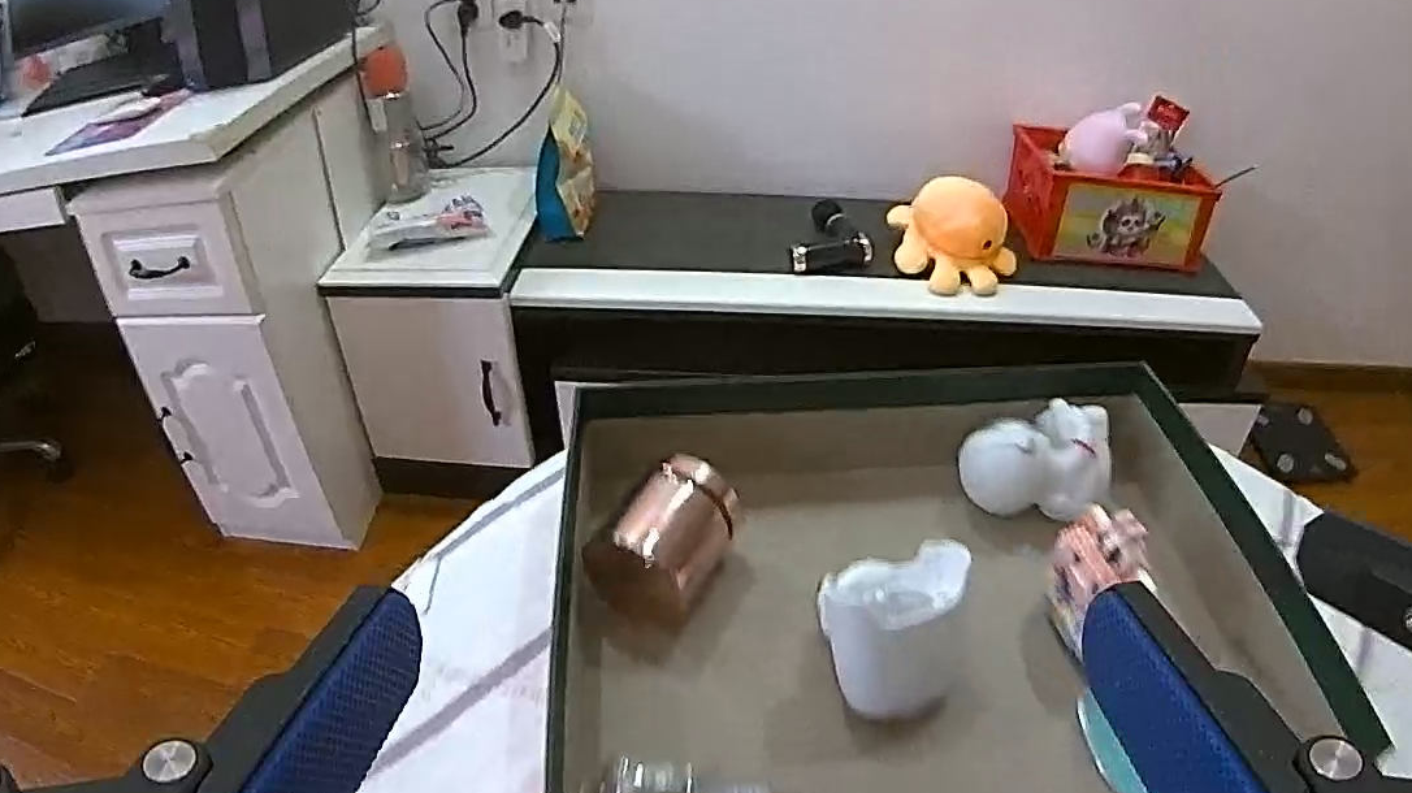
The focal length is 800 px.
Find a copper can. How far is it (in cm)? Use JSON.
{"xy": [663, 553], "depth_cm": 28.6}
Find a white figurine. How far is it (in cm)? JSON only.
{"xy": [1038, 462], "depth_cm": 33.3}
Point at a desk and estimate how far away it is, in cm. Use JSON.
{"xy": [115, 154], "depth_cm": 76.9}
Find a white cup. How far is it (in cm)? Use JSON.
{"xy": [895, 635], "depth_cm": 25.1}
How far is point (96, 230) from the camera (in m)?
0.819
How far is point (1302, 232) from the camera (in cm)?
141.2
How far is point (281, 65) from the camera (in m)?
0.958
